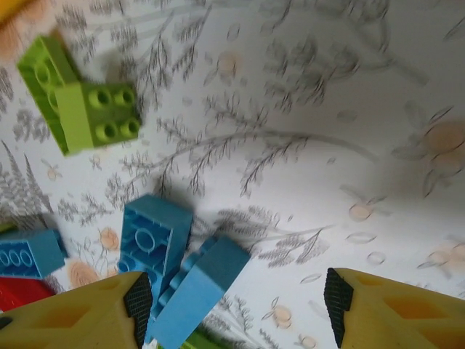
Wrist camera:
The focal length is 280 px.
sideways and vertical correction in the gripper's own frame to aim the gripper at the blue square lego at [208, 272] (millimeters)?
Left: 13 millimetres / down: 24 millimetres.
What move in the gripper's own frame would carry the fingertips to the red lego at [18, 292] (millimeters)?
Left: 184 millimetres / down: 120 millimetres / forward: 105 millimetres.
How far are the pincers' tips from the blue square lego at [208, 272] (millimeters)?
40 millimetres.
